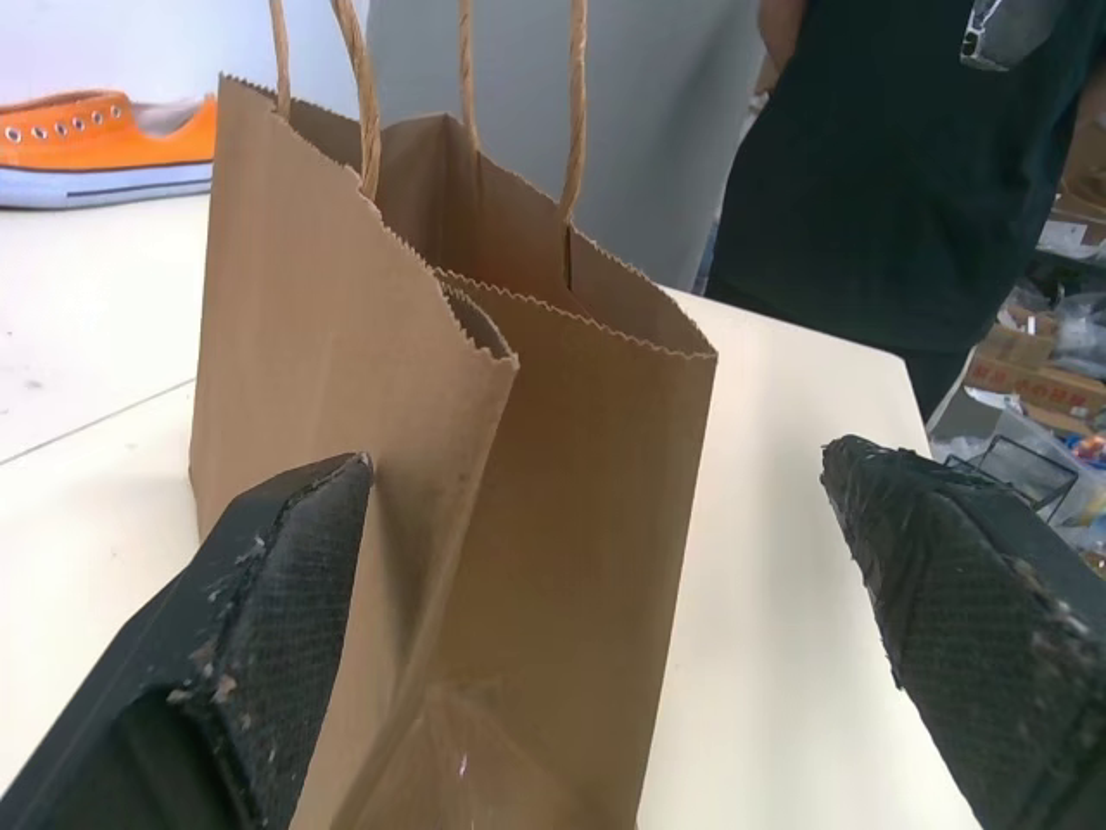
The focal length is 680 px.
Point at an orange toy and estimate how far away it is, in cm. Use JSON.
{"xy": [78, 147], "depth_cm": 53.0}
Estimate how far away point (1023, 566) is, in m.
0.064
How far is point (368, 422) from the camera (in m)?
0.109
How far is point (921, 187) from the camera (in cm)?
83.3
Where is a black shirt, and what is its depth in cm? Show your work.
Pixel: (896, 172)
Opposite edges: (767, 106), (1053, 193)
Size in the image = √((1053 - 767)² + (193 - 106)²) = 299 px
Physical size ≈ 37.0 cm
Depth = focal length × physical size / size in the image = 680 × 37.0 / 299 = 84.1 cm
